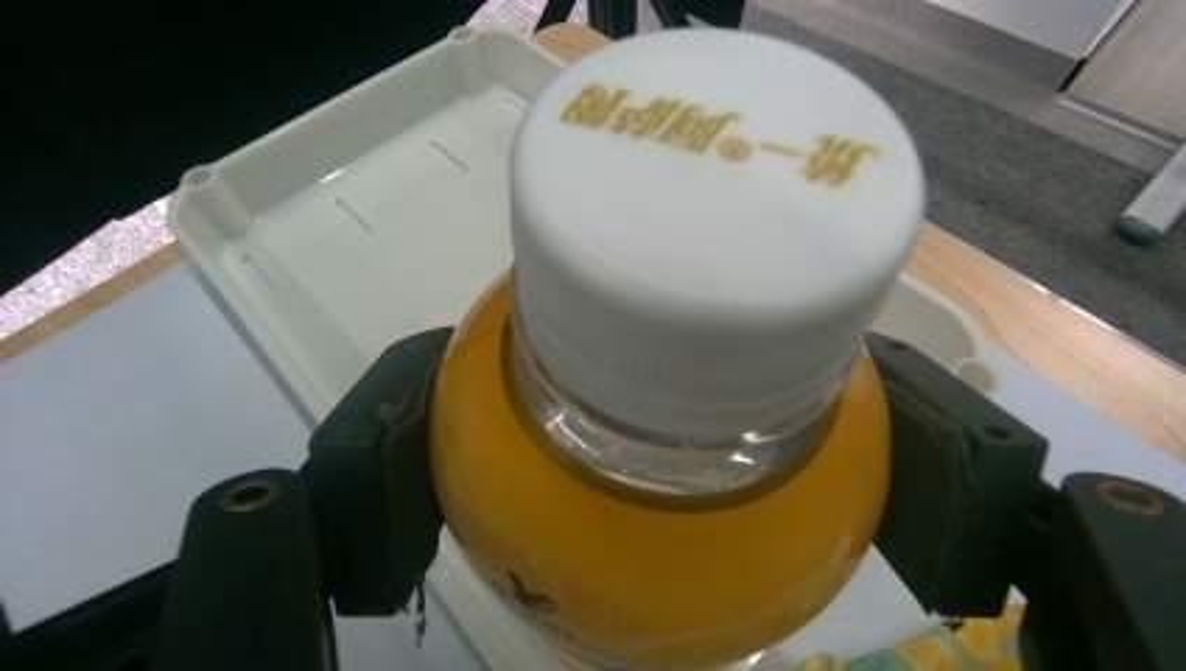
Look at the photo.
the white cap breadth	33 mm
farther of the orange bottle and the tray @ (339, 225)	the tray
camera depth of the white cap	51 mm
